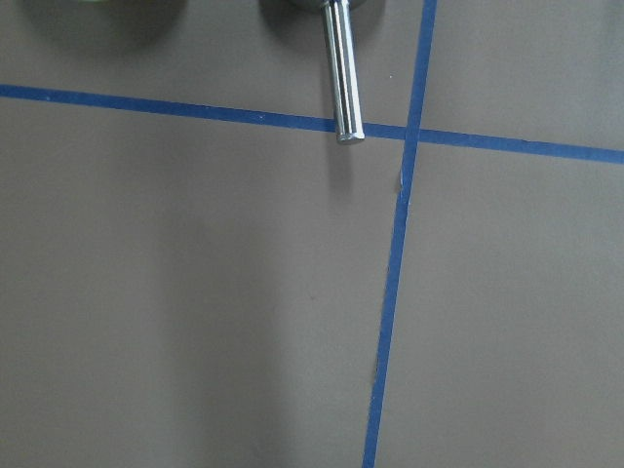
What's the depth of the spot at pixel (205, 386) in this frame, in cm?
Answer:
It's 37 cm away.
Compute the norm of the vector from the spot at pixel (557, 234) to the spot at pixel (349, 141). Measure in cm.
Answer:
Somewhere around 19 cm.
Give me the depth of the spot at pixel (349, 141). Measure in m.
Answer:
0.30 m or so.
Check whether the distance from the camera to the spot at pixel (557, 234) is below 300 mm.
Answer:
No
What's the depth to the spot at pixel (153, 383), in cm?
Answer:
Approximately 37 cm.
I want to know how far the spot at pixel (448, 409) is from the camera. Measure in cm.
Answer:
I'd estimate 37 cm.
